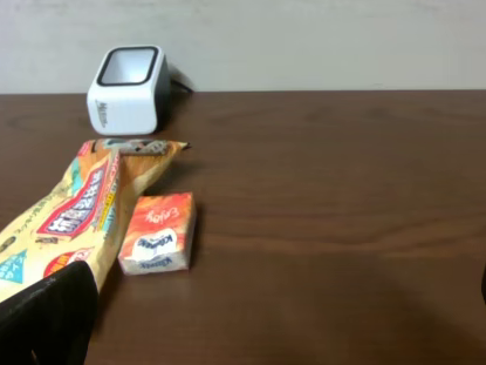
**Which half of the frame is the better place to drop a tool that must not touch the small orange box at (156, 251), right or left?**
Right.

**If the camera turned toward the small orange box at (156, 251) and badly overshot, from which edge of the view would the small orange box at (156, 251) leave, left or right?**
Right.

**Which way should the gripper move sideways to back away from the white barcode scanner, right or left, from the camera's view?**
Right.

